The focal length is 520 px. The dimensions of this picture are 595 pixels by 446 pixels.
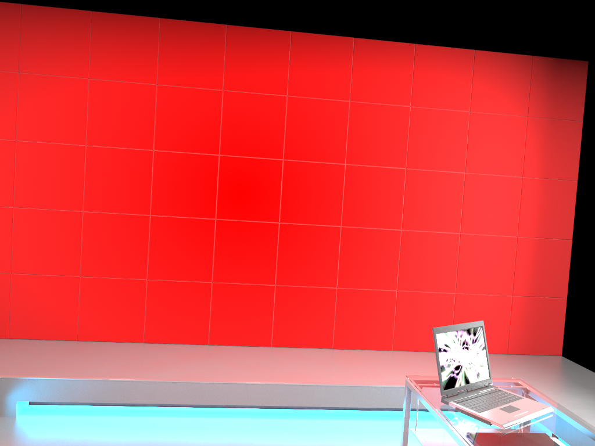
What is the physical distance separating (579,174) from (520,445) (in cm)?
330

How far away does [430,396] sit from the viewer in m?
2.09

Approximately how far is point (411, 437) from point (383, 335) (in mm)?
1075

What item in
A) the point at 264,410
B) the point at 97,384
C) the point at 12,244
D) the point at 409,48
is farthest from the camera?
the point at 409,48

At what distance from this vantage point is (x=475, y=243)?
4.28m

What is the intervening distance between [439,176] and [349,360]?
1645mm

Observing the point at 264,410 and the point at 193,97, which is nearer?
the point at 264,410

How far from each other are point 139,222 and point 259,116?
1.24m

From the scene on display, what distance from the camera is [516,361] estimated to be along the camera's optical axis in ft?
13.7

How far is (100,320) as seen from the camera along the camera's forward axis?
3.97 metres

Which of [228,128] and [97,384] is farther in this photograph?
[228,128]

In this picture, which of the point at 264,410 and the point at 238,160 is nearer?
the point at 264,410

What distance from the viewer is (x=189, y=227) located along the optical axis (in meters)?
4.01

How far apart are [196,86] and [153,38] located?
1.54 feet

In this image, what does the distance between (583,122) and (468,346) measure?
3053 mm

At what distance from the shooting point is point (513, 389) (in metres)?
2.22

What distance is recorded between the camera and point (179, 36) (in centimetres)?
392

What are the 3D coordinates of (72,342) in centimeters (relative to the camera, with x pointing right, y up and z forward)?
(-171, -91, 393)

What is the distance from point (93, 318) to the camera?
3966 millimetres

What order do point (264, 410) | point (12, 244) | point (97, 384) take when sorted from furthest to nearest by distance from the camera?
point (12, 244) > point (264, 410) > point (97, 384)

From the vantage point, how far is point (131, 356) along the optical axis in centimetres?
369

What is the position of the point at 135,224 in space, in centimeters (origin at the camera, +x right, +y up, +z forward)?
(-124, -1, 396)

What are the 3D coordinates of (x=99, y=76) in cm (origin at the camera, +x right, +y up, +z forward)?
(-149, 110, 388)
